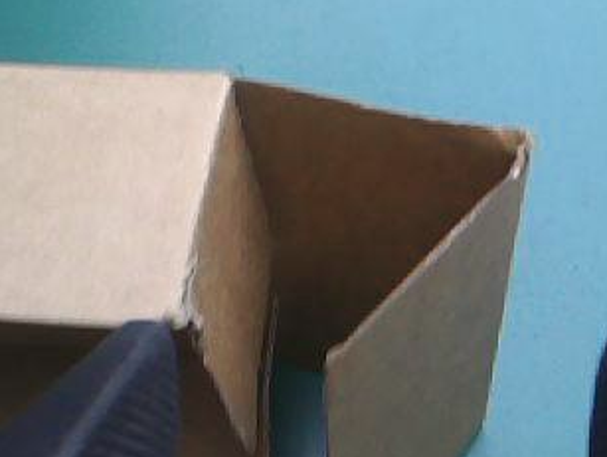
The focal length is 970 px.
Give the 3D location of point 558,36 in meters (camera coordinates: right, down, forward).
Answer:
(0.150, -0.112, 0.559)

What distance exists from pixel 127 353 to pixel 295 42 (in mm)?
471

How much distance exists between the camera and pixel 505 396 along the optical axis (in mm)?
452

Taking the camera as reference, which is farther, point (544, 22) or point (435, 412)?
point (544, 22)

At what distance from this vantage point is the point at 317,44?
56.3 cm

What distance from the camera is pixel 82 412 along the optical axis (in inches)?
3.85

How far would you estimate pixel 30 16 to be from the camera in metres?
0.584

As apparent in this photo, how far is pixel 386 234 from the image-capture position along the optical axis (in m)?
0.373

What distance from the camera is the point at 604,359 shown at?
115 mm

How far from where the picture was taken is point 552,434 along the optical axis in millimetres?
443

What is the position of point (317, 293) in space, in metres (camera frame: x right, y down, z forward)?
(0.006, 0.028, 0.424)

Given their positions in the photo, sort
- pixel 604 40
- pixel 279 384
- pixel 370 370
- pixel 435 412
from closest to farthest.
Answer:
pixel 370 370
pixel 435 412
pixel 279 384
pixel 604 40

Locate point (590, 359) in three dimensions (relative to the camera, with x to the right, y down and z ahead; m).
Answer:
(0.135, 0.061, 0.459)

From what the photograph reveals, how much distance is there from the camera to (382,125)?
325 mm

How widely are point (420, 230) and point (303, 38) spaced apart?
0.236 m

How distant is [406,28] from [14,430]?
19.66 inches

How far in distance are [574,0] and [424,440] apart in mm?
317

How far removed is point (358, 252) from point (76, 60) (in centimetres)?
25.7

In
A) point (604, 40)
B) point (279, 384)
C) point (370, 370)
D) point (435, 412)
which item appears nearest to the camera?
point (370, 370)

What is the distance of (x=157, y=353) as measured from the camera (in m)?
0.112

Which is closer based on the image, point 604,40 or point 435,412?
point 435,412

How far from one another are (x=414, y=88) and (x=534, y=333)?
0.518ft
